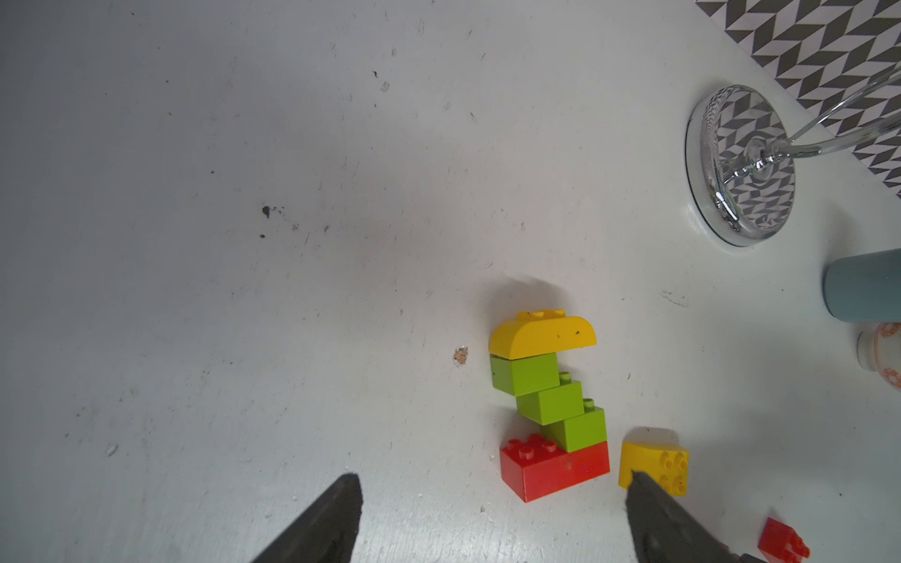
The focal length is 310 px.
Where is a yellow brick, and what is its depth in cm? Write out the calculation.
Position in the image: (661, 462)
Edge pixels: (620, 466), (687, 471)
Span in pixels = √((687 − 620)² + (471 − 466)²) = 67 px
Physical span ≈ 5.3 cm
Distance = focal length × physical span ÷ span in pixels = 310 × 5.3 ÷ 67 = 24.5 cm
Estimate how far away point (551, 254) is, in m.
0.243
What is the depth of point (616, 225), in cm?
27.1
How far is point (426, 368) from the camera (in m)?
0.199
